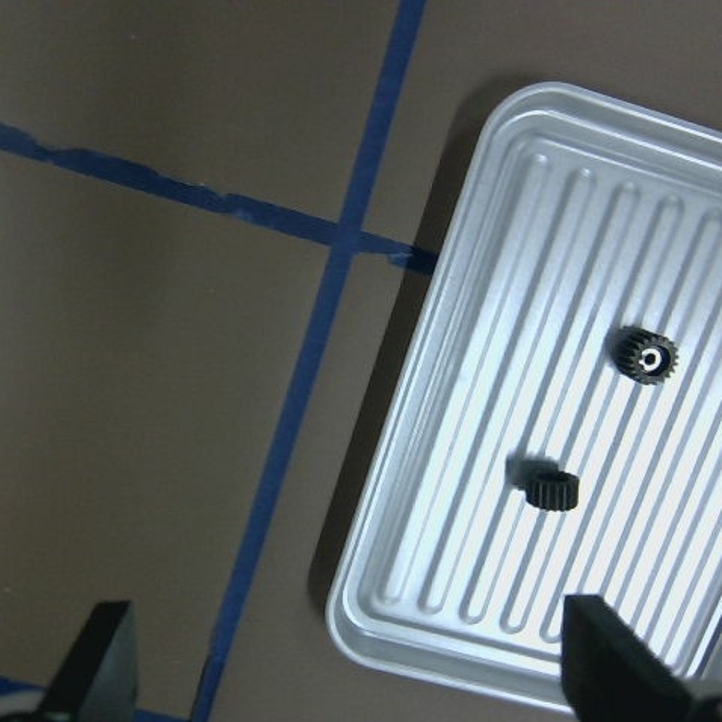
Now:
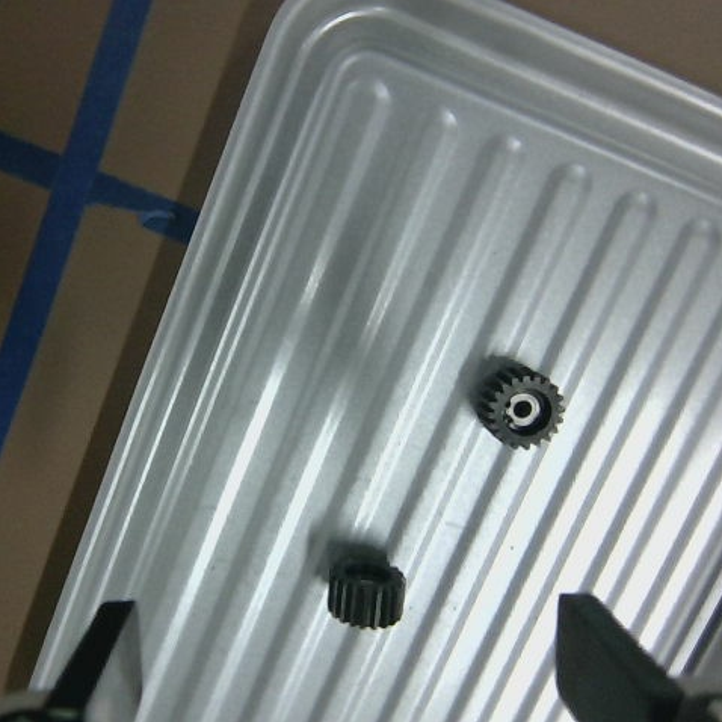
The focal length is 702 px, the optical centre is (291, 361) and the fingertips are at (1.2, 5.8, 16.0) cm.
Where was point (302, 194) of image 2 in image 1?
[495, 231]
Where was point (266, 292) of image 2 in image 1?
[474, 298]
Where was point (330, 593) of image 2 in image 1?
[528, 492]
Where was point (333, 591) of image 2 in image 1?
[531, 489]
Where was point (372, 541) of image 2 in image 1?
[551, 457]
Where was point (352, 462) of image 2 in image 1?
[535, 407]
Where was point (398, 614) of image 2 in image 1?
[576, 500]
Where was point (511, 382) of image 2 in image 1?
[642, 342]
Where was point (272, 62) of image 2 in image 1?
[482, 150]
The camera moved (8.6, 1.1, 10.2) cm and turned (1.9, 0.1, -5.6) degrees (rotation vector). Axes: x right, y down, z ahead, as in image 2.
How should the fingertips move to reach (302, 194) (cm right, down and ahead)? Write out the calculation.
Match in image 1: (495, 231)
Lens distortion: small
With the camera's turn undone = (495, 231) rotated by (-1.9, -0.1, 5.6) degrees = (503, 275)
Disparity in x = 503 - 302 = 201 px
Pixels from centre = 503 - 291 = 212 px
Depth = (focal length * move right - pixels from centre * move ahead) / disparity = (702 * 8.6 - 212 * 10.2) / 201 = (6037.2 - 2162.4) / 201 = 3874.8 / 201 = 19.3 cm
Right of the camera = (x - centre x) * depth / focal length = (302 - 291) * 19.3 / 702 = 0.3 cm
Down from the camera = (y - centre y) * depth / focal length = (194 - 361) * 19.3 / 702 = -4.6 cm
Offset = (right, down, depth) - fingertips = (0.3, -4.6, 19.3) - (1.2, 5.8, 16.0) = (-0.9, -10.4, 3.3) cm
Would the fingertips close on that exact spot? no
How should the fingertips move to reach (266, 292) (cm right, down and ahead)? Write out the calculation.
Match in image 1: (474, 298)
Lens distortion: small
With the camera's turn undone = (474, 298) rotated by (-1.9, -0.1, 5.6) degrees = (476, 339)
Disparity in x = 476 - 266 = 210 px
Pixels from centre = 476 - 291 = 185 px
Depth = (focal length * move right - pixels from centre * move ahead) / disparity = (702 * 8.6 - 185 * 10.2) / 210 = (6037.2 - 1887) / 210 = 4150.2 / 210 = 19.8 cm
Right of the camera = (x - centre x) * depth / focal length = (266 - 291) * 19.8 / 702 = -0.7 cm
Down from the camera = (y - centre y) * depth / focal length = (292 - 361) * 19.8 / 702 = -1.9 cm
Offset = (right, down, depth) - fingertips = (-0.7, -1.9, 19.8) - (1.2, 5.8, 16.0) = (-1.9, -7.7, 3.8) cm
Would the fingertips close on that exact spot? no
